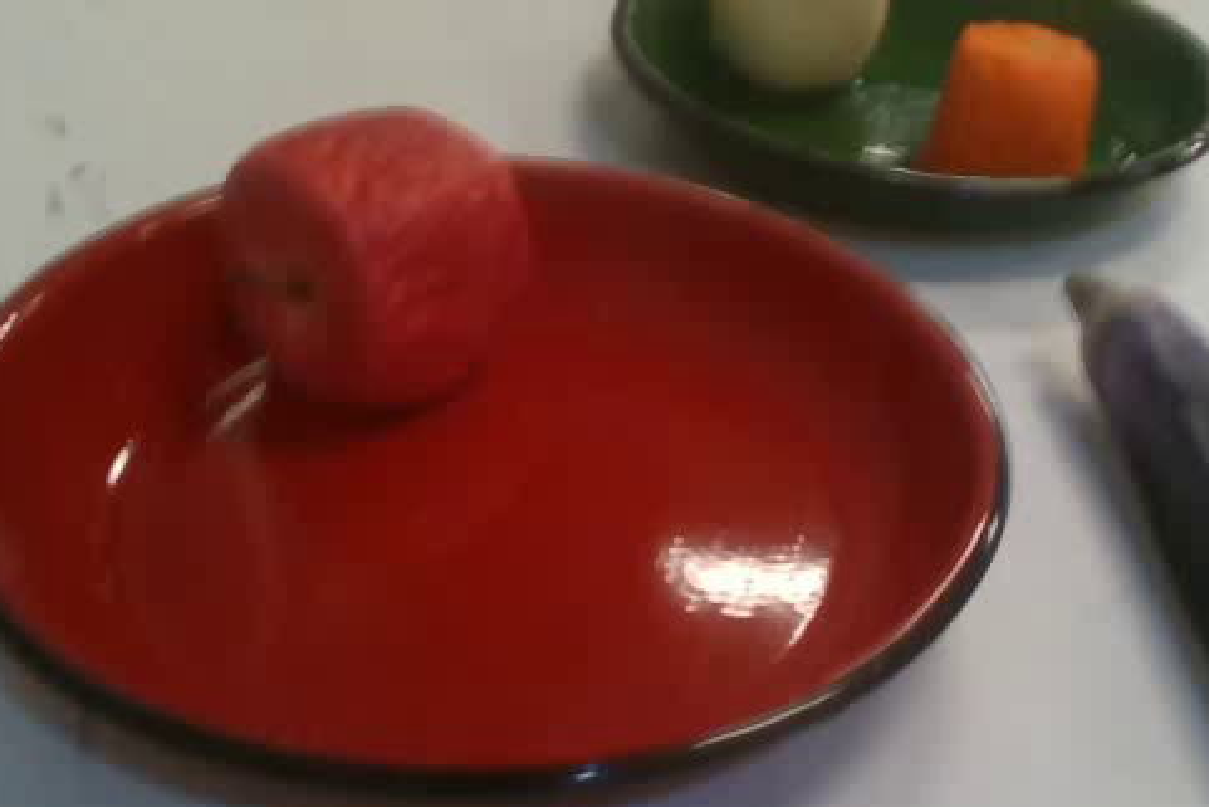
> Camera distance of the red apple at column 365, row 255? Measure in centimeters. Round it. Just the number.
36
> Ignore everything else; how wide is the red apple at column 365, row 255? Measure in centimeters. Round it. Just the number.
8
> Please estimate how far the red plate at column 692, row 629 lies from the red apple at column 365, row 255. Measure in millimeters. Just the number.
119
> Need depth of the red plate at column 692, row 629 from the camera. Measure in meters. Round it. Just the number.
0.35
